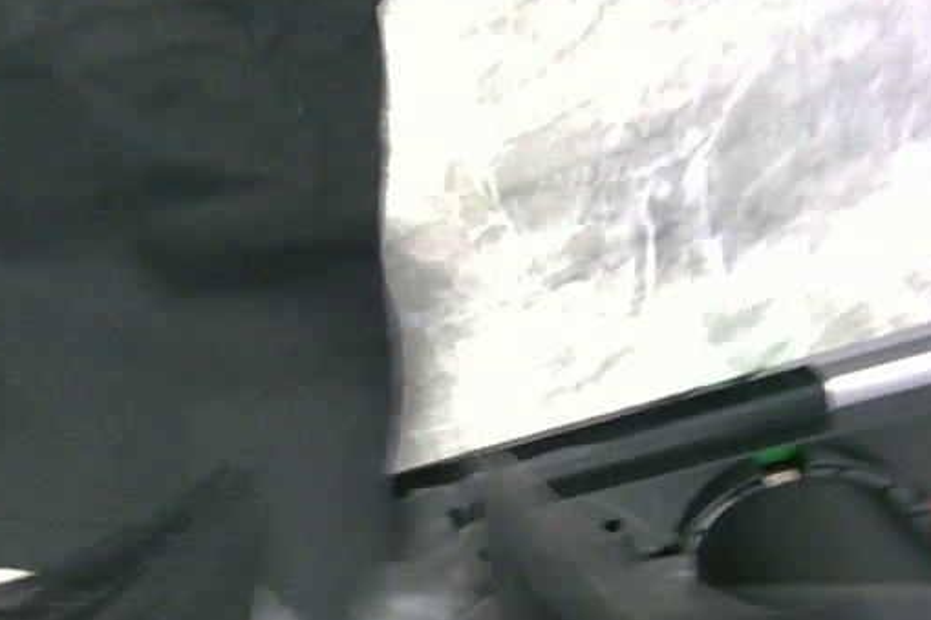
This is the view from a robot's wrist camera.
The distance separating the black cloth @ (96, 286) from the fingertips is 4 in.
